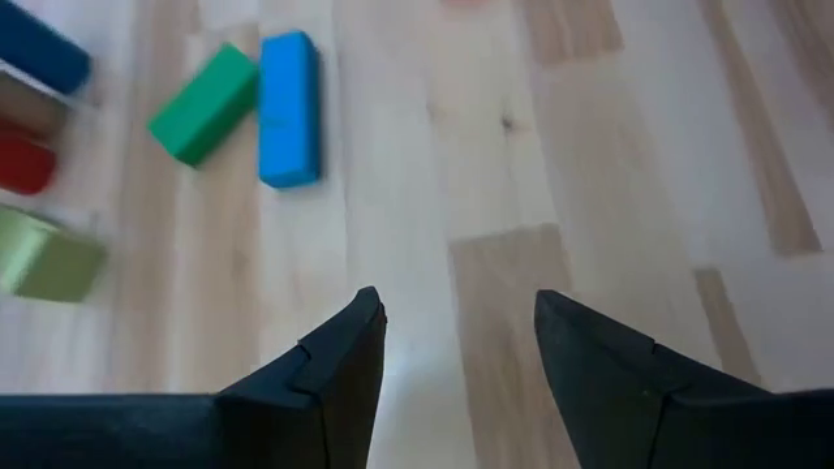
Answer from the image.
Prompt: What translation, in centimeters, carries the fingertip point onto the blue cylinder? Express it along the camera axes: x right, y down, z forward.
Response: -21.5, -11.9, 11.3

